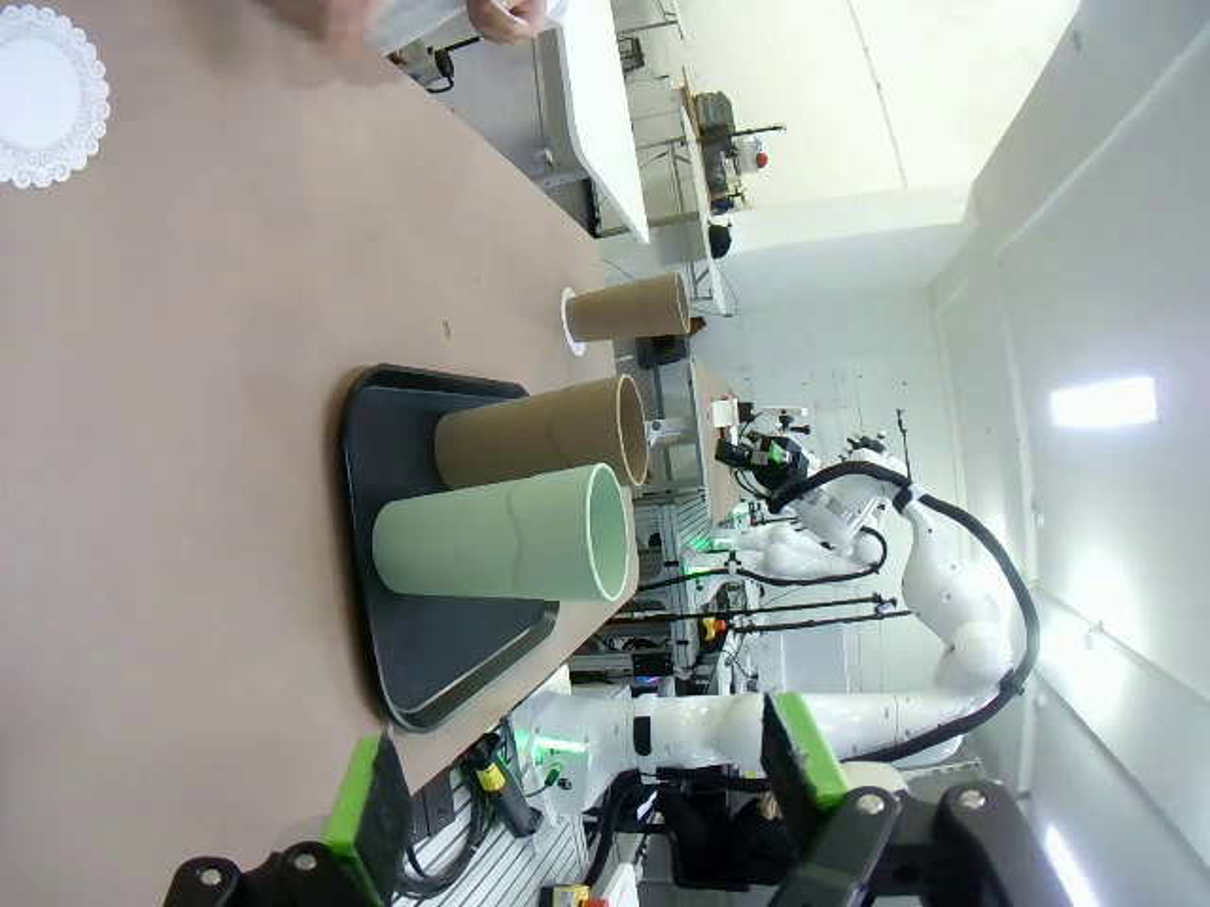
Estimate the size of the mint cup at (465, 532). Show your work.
Real size: about 17.1 cm
Endpoints: (373, 532), (630, 532)
Size in the image = 630 - 373 = 257 px
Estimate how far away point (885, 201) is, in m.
4.072
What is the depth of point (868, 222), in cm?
409.1
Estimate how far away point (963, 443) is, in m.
4.384
